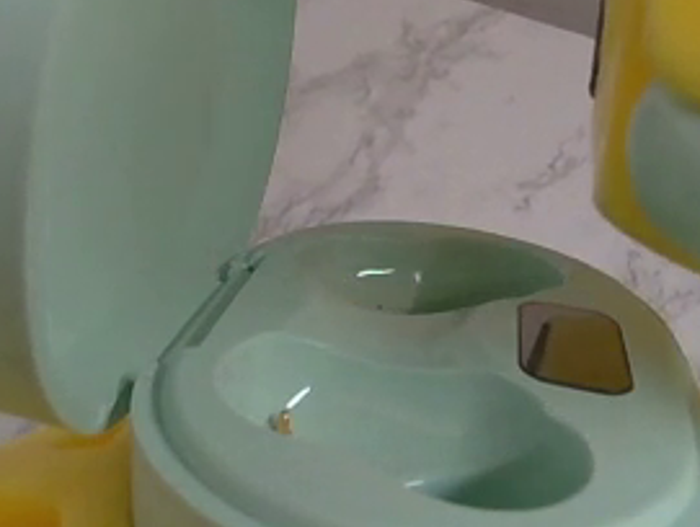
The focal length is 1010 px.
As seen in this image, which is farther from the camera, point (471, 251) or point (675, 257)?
point (471, 251)

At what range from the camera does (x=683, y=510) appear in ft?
0.201

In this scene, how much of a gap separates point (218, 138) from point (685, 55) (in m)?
0.051

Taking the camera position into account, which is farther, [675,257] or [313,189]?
[313,189]

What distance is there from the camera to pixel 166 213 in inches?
3.48

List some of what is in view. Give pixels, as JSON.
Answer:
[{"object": "charging case", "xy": [424, 481]}]

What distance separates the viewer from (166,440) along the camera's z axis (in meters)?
0.064

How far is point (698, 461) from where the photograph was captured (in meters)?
0.066

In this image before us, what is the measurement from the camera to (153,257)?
0.084m

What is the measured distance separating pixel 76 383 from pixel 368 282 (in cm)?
3.4

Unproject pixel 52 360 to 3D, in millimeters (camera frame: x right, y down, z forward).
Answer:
(-18, 6, 64)

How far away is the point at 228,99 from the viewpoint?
0.098 meters

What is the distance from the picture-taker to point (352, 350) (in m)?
0.075

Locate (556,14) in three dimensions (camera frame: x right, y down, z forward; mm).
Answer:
(166, -199, 781)

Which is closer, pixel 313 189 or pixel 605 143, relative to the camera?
pixel 605 143

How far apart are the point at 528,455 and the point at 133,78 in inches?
1.60

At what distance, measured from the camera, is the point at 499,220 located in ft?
1.838

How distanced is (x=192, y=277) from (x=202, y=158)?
0.043 ft
